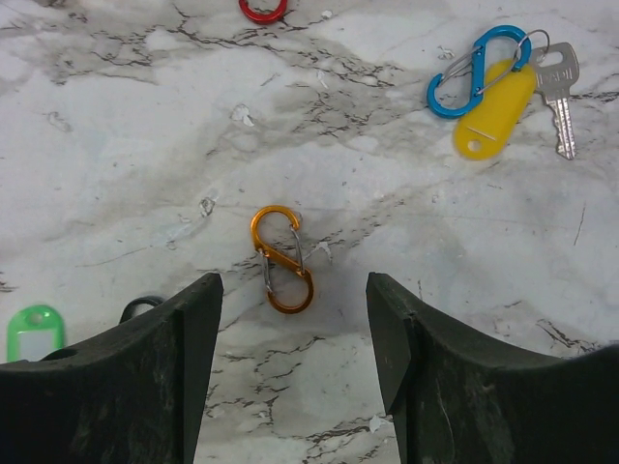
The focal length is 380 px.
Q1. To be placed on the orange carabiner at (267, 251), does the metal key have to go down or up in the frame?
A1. down

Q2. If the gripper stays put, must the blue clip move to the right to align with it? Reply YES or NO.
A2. NO

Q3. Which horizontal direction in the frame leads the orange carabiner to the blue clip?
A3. right

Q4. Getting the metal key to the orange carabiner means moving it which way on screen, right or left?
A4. left

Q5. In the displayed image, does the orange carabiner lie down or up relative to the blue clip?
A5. down

